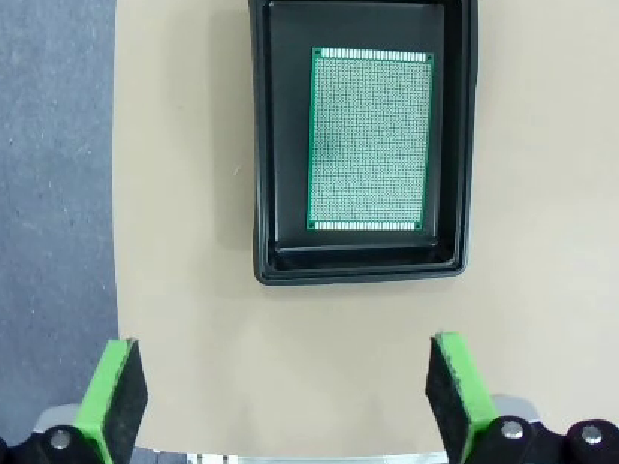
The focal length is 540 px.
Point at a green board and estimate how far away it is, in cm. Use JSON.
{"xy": [370, 93], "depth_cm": 34.2}
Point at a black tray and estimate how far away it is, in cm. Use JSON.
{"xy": [301, 11], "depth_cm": 32.7}
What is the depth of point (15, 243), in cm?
126.0
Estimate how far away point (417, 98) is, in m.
0.343
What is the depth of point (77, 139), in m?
1.210
